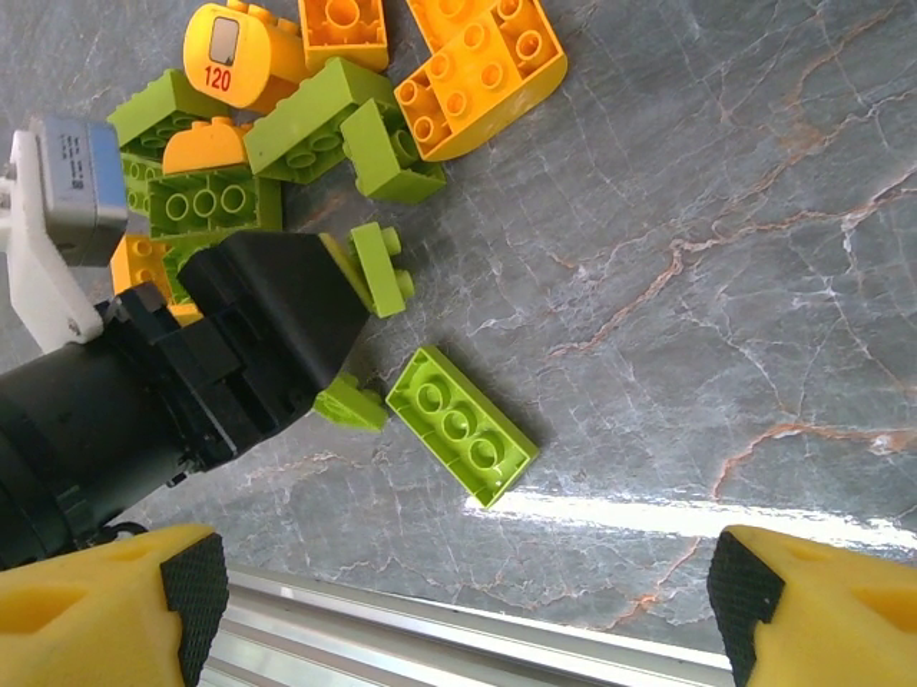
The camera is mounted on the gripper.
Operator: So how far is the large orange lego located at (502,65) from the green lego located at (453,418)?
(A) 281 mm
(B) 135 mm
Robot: (B) 135 mm
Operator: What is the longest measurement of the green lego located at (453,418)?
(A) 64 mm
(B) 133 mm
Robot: (A) 64 mm
